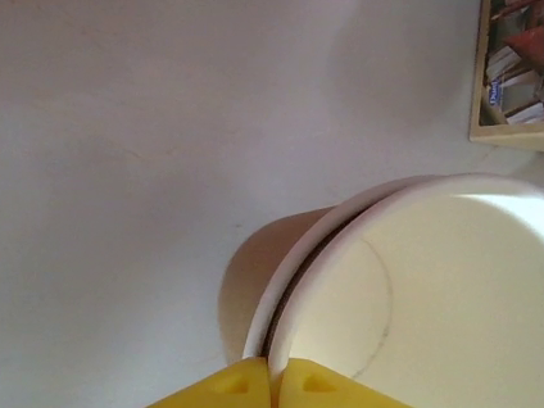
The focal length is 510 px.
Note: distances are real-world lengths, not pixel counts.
The vector from pixel column 0, row 340 to pixel column 108, row 195 has a length of seven centimetres.
For pixel column 533, row 393 versus pixel column 277, row 380, closer to the camera is pixel column 277, row 380.
The distance between the lens and pixel column 465, row 167 is twenty-six centimetres.
Pixel column 108, row 195 has a depth from the camera of twenty centimetres.
From pixel column 527, row 295 to pixel column 62, row 158 it is sixteen centimetres.
Seen from the camera, pixel column 0, row 340 lies at a depth of nineteen centimetres.
